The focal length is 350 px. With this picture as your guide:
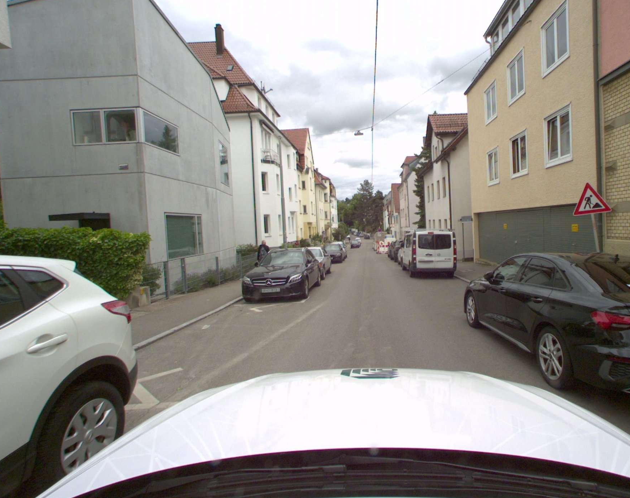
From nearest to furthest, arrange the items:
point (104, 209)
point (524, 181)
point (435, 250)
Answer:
point (524, 181)
point (104, 209)
point (435, 250)

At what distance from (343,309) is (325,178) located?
57272mm

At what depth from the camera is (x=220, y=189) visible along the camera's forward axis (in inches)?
712

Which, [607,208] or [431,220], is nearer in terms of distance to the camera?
[607,208]

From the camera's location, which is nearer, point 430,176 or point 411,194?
point 430,176

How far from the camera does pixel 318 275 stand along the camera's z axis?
510 inches

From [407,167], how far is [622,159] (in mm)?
41741

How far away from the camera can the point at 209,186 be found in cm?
1649

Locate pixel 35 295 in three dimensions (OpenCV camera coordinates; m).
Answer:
(-1.72, 0.28, 2.47)

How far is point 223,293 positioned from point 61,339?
31.4ft

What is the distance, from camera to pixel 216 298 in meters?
10.8

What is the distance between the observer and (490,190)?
48.2 ft

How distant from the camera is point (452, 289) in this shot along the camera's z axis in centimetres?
1068

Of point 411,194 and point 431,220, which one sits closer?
point 431,220

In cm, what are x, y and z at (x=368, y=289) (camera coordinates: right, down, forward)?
(176, 128, 1110)

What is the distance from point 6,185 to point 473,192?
1862 cm

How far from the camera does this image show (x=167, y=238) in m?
13.2

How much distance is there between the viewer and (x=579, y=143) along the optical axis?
811cm

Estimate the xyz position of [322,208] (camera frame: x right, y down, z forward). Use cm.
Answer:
(155, -693, 6056)

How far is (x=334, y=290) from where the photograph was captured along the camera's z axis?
11414 mm

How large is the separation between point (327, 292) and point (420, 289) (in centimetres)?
298

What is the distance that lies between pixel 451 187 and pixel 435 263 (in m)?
9.48

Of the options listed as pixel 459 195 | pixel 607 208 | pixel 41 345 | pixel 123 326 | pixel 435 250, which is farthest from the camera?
pixel 459 195
